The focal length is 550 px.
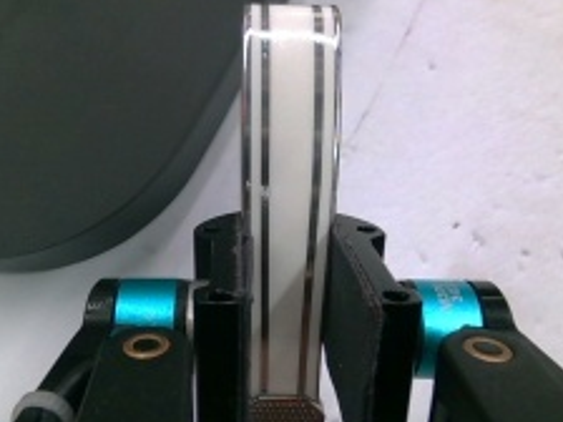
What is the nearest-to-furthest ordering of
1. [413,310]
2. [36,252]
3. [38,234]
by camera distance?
[413,310], [36,252], [38,234]

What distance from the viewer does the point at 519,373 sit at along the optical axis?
67 mm

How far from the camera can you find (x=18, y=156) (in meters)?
0.199

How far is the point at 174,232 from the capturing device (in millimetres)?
196

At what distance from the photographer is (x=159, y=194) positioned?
0.604 feet

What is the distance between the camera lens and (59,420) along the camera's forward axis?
0.203 ft

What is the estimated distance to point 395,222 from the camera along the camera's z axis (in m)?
0.201

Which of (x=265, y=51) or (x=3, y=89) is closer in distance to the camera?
(x=265, y=51)

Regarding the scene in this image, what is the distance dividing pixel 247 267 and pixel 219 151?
119 millimetres

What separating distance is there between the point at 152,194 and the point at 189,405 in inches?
4.92

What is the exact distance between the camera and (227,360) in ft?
0.266

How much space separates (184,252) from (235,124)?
0.172ft

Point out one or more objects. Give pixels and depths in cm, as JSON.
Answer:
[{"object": "flat white key fob", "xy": [290, 222], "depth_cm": 9.1}]

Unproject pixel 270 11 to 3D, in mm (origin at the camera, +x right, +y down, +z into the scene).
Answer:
(-2, -32, 88)

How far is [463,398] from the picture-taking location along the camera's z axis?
65mm

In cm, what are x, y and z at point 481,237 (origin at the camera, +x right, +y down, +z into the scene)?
(7.0, 1.0, 20.1)

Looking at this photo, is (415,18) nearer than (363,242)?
No

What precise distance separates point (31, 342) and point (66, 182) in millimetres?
60
